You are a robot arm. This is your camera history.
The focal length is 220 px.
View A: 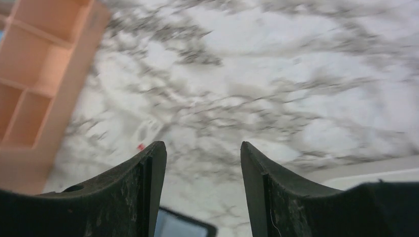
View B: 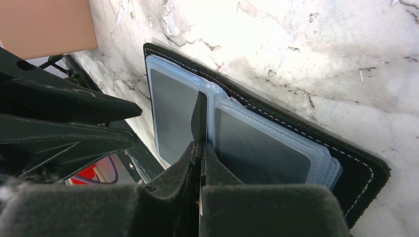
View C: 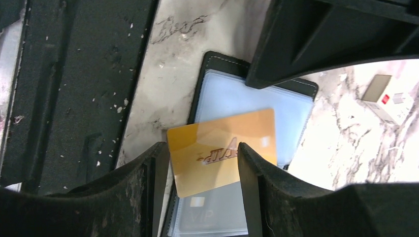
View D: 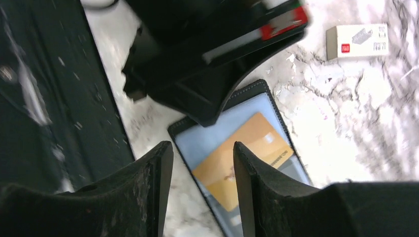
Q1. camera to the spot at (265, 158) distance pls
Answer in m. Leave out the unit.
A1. 0.21

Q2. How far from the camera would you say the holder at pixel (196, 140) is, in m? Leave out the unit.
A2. 0.21

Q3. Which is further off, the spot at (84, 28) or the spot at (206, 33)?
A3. spot at (84, 28)

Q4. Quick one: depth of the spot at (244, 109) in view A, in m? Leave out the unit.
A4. 0.31

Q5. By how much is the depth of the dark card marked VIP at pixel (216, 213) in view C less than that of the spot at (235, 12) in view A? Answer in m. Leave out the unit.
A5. 0.15

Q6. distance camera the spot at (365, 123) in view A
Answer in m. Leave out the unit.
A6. 0.28

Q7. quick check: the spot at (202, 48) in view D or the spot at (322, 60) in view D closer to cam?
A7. spot at (202, 48) in view D

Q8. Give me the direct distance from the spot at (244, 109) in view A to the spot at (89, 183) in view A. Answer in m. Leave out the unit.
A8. 0.25

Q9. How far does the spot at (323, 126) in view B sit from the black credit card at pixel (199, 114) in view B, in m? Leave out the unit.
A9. 0.07

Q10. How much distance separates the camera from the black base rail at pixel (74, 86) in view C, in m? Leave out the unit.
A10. 0.13

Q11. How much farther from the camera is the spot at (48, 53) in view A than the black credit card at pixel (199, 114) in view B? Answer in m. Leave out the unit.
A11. 0.22

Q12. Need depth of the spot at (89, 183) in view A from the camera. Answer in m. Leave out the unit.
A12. 0.08

